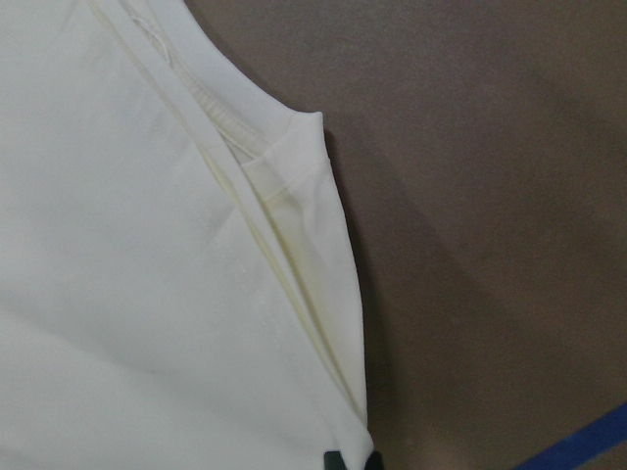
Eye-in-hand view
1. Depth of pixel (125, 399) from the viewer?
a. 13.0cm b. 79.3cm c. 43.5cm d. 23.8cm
d
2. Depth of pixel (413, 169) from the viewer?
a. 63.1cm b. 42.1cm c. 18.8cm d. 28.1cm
c
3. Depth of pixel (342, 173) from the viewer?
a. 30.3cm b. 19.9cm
b
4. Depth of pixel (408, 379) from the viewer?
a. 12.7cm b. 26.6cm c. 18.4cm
c
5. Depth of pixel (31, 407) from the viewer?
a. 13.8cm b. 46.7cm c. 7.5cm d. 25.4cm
d
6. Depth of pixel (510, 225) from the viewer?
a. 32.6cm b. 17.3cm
b
